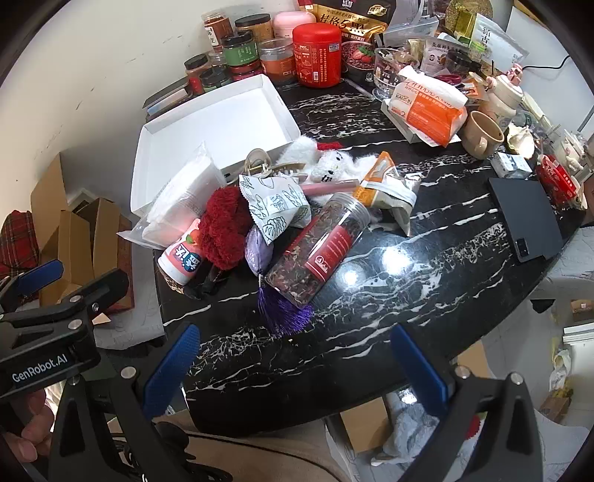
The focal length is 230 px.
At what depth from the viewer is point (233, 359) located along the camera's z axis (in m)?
0.272

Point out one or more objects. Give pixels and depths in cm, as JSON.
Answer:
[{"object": "white tray", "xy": [208, 123], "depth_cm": 40.5}]

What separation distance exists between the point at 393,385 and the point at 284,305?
18.0cm

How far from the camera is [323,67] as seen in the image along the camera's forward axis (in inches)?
13.84

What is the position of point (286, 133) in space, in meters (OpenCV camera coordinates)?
(-0.014, -0.222, 0.368)

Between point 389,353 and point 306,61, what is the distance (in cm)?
54.7

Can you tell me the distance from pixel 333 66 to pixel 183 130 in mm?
357

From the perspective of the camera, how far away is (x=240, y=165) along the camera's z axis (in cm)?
32.1

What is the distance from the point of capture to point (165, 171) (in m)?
0.378

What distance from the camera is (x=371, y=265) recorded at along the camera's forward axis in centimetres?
29.1

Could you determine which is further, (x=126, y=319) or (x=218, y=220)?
(x=126, y=319)

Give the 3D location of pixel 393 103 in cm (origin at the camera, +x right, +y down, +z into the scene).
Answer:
(18.0, -27.9, 31.9)

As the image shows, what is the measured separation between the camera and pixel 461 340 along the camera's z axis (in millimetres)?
245

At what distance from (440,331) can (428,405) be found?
0.810ft

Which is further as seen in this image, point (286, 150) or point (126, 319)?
point (126, 319)

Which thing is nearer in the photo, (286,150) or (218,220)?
(218,220)

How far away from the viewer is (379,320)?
0.270 metres

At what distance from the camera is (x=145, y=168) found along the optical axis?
15.08 inches
